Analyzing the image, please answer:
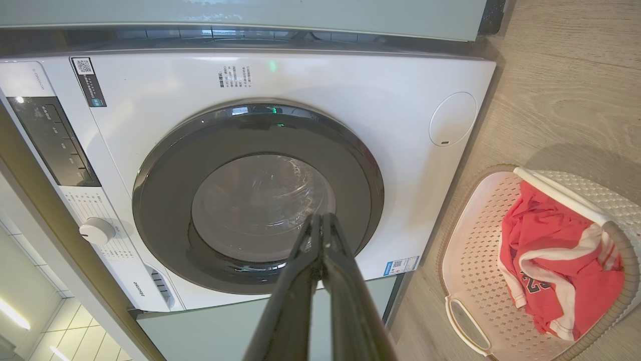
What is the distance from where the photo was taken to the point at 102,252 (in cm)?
50.5

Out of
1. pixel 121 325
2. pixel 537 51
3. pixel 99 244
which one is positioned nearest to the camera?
pixel 537 51

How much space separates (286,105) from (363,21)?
0.184m

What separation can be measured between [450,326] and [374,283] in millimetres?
232

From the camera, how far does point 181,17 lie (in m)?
0.345

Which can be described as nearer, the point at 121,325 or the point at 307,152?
the point at 307,152

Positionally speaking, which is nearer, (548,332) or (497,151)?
(548,332)

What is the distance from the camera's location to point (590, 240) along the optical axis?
300mm

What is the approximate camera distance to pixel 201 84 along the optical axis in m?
0.376

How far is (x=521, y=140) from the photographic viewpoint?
450mm

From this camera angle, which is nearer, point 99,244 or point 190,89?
point 190,89

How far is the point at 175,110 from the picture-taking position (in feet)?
1.265

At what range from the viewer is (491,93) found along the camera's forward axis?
505mm

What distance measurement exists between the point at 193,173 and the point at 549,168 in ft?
2.012

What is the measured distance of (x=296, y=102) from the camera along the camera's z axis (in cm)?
41.9

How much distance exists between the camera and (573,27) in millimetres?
353

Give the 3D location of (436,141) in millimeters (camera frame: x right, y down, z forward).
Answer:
(251, -79, 520)

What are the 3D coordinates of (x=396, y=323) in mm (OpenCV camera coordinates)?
(317, 589, 991)

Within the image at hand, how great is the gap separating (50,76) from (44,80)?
11mm

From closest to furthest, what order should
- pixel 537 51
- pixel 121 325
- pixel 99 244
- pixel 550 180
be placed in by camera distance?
pixel 550 180 → pixel 537 51 → pixel 99 244 → pixel 121 325

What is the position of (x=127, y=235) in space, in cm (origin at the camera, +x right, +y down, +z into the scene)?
(-38.5, 11.5, 48.9)

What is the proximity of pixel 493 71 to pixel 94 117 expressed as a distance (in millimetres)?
700

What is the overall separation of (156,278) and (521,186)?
76.0cm
